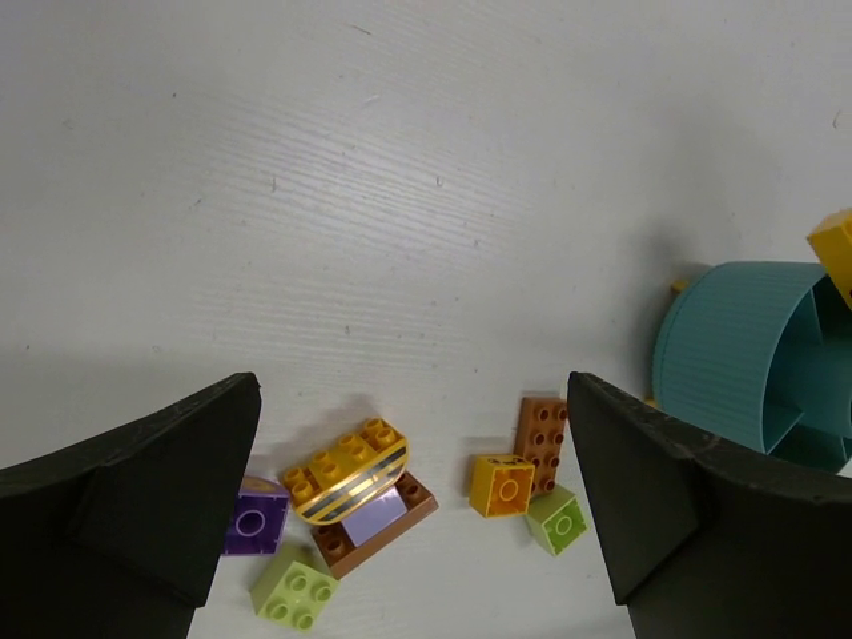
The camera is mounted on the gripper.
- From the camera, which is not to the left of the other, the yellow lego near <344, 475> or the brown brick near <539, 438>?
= the brown brick
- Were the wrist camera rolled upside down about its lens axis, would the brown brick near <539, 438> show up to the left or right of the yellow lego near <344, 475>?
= left
